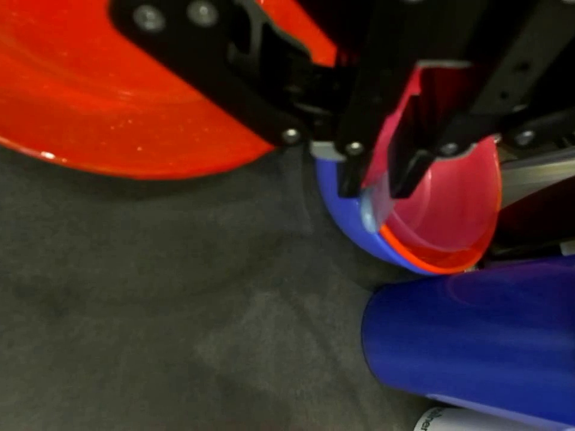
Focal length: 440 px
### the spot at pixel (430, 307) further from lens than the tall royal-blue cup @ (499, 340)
yes

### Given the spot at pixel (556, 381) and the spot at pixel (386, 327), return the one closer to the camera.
the spot at pixel (556, 381)

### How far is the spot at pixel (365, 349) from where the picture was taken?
roughly 27 cm

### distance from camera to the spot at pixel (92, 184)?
roughly 20 cm

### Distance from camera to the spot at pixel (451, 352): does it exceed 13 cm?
yes

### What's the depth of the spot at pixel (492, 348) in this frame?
roughly 20 cm

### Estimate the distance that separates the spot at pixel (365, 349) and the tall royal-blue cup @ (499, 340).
roughly 9 cm

